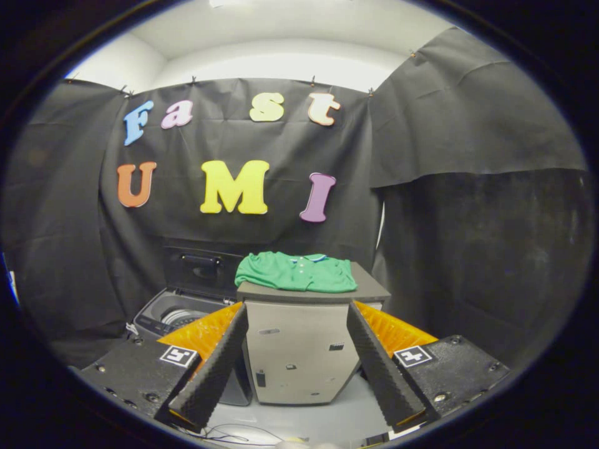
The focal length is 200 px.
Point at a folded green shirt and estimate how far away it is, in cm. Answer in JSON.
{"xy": [297, 273], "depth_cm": 53.8}
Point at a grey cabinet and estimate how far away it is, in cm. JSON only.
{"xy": [295, 355], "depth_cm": 49.9}
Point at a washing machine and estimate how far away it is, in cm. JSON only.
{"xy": [171, 312], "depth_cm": 62.7}
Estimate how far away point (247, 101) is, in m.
0.896
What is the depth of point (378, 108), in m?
0.880
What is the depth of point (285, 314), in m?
0.451
